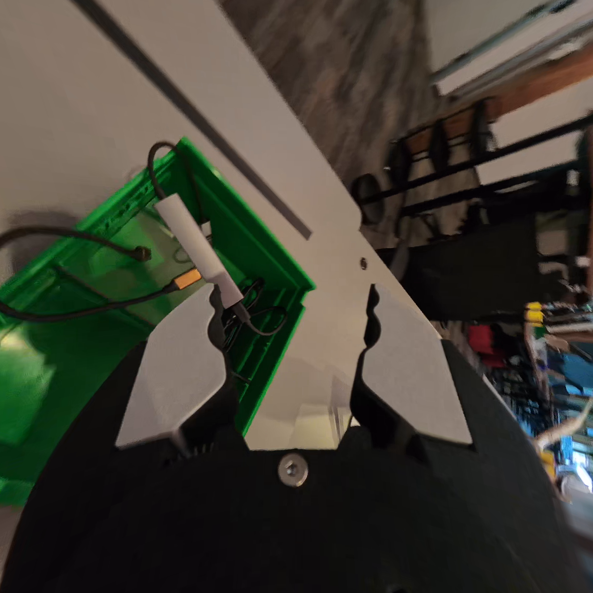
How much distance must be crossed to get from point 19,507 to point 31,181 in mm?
283

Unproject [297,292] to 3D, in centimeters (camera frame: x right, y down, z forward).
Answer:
(0.2, -0.5, 33.7)

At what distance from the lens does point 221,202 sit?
26.1 cm

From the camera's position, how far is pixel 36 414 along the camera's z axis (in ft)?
0.727

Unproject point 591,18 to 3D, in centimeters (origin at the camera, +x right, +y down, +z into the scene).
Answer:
(301.6, -284.8, 254.5)

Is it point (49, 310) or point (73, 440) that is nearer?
point (73, 440)

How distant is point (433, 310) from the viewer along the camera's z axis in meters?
1.235

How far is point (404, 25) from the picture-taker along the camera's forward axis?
2.570 meters

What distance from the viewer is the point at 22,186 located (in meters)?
0.219

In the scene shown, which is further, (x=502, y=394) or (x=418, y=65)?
(x=502, y=394)

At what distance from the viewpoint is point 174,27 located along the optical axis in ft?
1.018

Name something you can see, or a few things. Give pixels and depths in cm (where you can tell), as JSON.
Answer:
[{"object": "slim white usb hub", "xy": [195, 244], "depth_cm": 21.0}, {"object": "tray", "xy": [279, 256], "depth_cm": 30.4}, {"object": "orange-tipped black usb-c cable", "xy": [187, 278]}]

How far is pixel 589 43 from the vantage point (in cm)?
164.8

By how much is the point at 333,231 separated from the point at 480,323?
438.7 cm

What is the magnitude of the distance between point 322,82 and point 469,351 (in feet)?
13.345

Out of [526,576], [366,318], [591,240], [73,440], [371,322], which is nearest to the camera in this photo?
[526,576]

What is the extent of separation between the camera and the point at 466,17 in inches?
107.88

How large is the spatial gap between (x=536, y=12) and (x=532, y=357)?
369.6 centimetres
